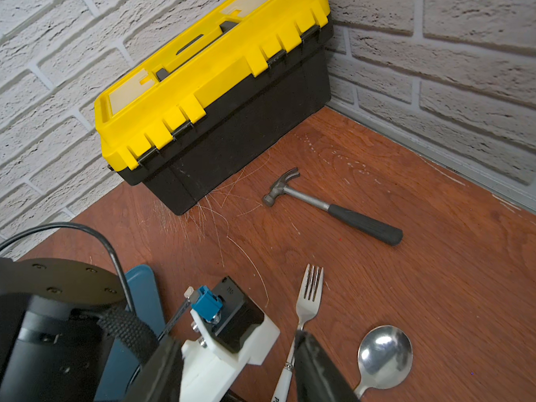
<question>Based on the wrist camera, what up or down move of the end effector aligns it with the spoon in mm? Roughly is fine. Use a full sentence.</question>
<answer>The up/down move of the end effector in its own frame that lines it up with the spoon is 124 millimeters down.</answer>
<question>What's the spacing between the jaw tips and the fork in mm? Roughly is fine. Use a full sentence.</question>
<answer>The straight-line distance between the gripper tips and the fork is 205 millimeters.</answer>
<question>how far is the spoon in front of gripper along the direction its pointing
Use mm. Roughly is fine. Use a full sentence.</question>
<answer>Along the tool axis, the spoon sits beyond the tool tip by 89 millimeters.</answer>
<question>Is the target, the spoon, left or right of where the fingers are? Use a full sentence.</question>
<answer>With respect to the fingers, the spoon is located on the right.</answer>
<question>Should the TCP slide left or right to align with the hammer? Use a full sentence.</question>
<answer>In this image, the hammer sits on the gripper's right.</answer>
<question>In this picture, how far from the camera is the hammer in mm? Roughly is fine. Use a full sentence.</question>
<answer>Measured from the camera, the hammer is 285 millimeters away.</answer>
